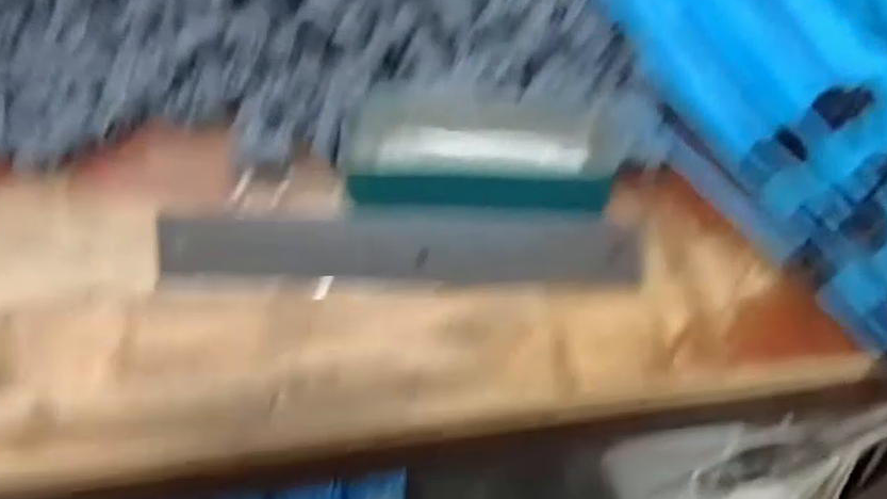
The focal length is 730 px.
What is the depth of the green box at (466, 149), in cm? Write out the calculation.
Edges: (343, 141), (625, 149)
True size ~ 17.2 cm
Size in the image = sqrt((625 - 343)**2 + (149 - 141)**2) = 282 px
Depth = focal length * true size / size in the image = 730 * 17.2 / 282 = 44.5 cm
